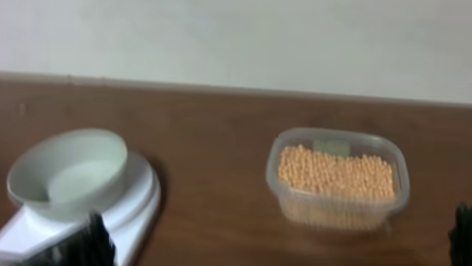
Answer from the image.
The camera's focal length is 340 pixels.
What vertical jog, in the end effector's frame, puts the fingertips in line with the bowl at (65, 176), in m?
down: 0.161 m
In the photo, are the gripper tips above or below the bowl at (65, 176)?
below
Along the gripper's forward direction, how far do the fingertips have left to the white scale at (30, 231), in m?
around 0.221 m
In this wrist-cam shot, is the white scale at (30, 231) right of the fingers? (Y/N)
N
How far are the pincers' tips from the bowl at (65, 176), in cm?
around 41.3 cm
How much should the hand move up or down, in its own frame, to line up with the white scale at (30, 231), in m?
down: 0.196 m
